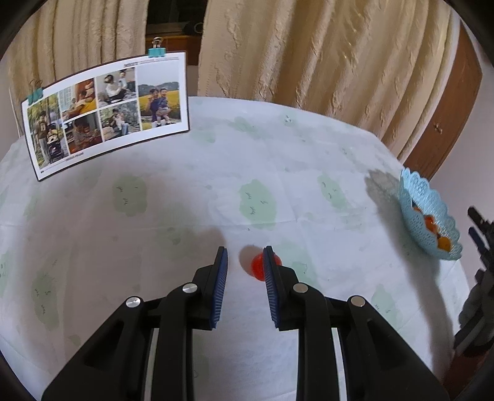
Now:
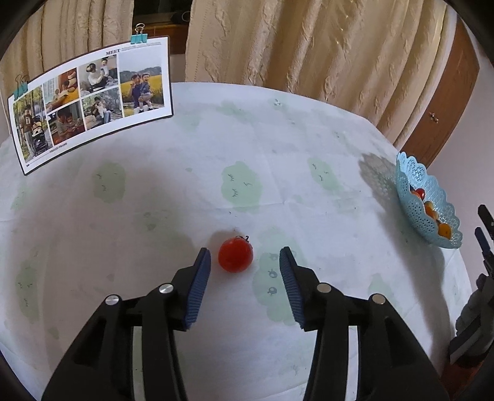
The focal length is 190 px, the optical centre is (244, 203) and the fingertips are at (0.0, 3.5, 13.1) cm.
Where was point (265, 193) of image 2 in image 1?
[280, 210]
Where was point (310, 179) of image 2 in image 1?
[320, 196]
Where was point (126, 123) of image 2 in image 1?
[143, 136]
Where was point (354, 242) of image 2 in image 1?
[360, 255]
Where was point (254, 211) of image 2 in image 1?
[270, 228]
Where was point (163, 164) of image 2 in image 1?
[183, 180]
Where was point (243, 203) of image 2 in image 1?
[260, 220]
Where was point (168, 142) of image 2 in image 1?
[186, 157]
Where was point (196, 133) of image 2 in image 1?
[213, 149]
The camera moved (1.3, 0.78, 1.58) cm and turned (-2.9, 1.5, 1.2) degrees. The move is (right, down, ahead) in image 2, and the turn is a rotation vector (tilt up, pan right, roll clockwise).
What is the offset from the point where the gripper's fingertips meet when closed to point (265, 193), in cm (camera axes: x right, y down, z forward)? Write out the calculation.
Same point in image 1: (280, 210)
Lens distortion: small
Corrected for the turn = (280, 210) rotated by (2.9, -1.5, -1.2) degrees = (275, 200)
Parallax in x = 275 - 265 = 10 px
Pixels from centre = 275 - 244 = 31 px
Depth = (focal length * move right - pixels from centre * move ahead) / parallax = (190 * 1.3 - 31 * 1.58) / 10 = (247 - 48.98) / 10 = 198.02 / 10 = 19.8 cm
Right of the camera = (x - centre x) * depth / focal length = (265 - 244) * 19.8 / 190 = 2.2 cm
Down from the camera = (y - centre y) * depth / focal length = (193 - 203) * 19.8 / 190 = -1.0 cm
From the fingertips = (right, down, depth) - fingertips = (2.2, -1.0, 19.8) - (0.0, 3.5, 13.1) = (2.2, -4.5, 6.7) cm
Between the fingers? no
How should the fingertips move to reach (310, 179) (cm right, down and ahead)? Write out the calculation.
Same point in image 1: (320, 196)
Lens distortion: small
Corrected for the turn = (320, 196) rotated by (2.9, -1.5, -1.2) degrees = (314, 185)
Parallax in y = 185 - 179 = 6 px, too small to triangulate
Depth by eye ~ 23.7 cm
Right of the camera ~ 8.5 cm
Down from the camera ~ -3.2 cm
From the fingertips = (right, down, depth) - fingertips = (8.5, -3.2, 23.7) - (0.0, 3.5, 13.1) = (8.5, -6.7, 10.6) cm
Between the fingers? no
